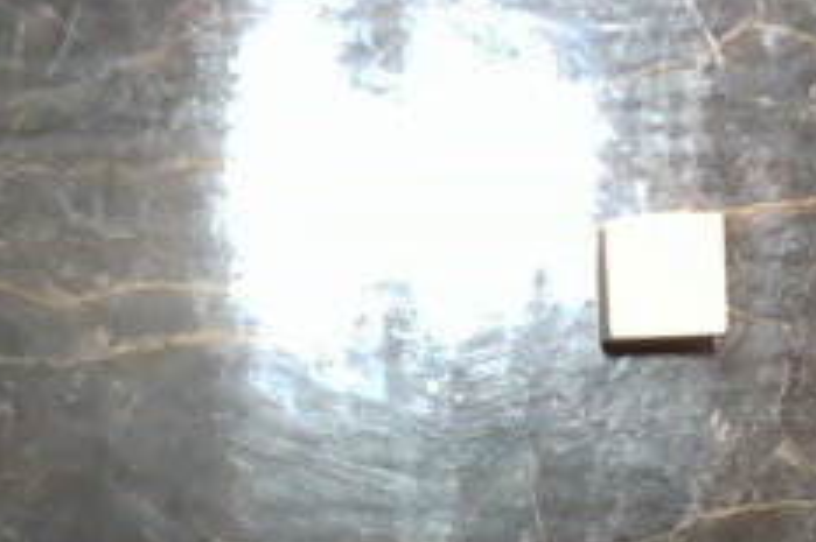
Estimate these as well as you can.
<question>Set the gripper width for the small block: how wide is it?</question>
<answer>Looks like 31 millimetres.</answer>
